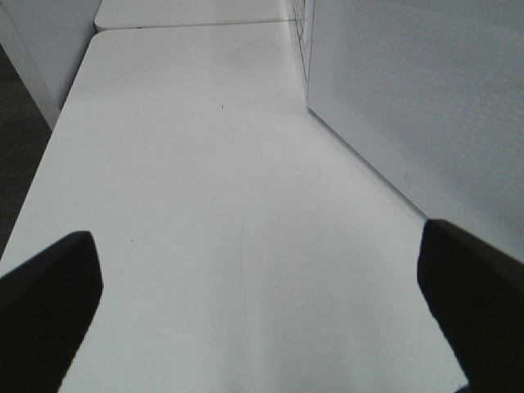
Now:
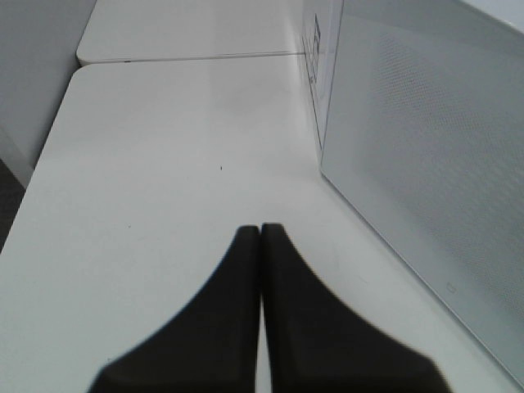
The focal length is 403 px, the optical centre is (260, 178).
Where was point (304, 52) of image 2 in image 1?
[294, 19]
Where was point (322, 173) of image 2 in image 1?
[308, 108]
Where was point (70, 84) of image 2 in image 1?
[90, 46]
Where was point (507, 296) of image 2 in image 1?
[447, 167]
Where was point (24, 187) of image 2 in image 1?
[51, 128]
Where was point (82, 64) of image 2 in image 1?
[98, 30]
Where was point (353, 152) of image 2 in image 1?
[331, 77]
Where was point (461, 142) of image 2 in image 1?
[406, 39]
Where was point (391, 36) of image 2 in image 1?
out of view
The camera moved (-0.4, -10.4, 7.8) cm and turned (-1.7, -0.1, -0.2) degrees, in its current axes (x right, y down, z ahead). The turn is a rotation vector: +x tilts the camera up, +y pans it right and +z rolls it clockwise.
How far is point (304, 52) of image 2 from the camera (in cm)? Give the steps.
Same point in image 1: (294, 19)
Lens distortion: small
Without the rotation = (294, 19) rotated by (1.7, 0.1, 0.2) degrees = (296, 5)
Parallax in y = 5 - 52 = -47 px
Pixels from centre = 5 - 178 = -173 px
Depth = (focal length * move down - pixels from centre * move ahead) / parallax = (403 * (-10.4) - (-173) * 7.8) / (-47) = (-4191.2 - (-1349.4)) / (-47) = -2841.8 / (-47) = 60.5 cm
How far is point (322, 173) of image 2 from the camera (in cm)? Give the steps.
Same point in image 1: (308, 108)
Lens distortion: small
Without the rotation = (308, 108) rotated by (1.7, 0.1, 0.2) degrees = (309, 96)
Parallax in y = 96 - 173 = -77 px
Pixels from centre = 96 - 178 = -82 px
Depth = (focal length * move down - pixels from centre * move ahead) / parallax = (403 * (-10.4) - (-82) * 7.8) / (-77) = (-4191.2 - (-639.6)) / (-77) = -3551.6 / (-77) = 46.1 cm
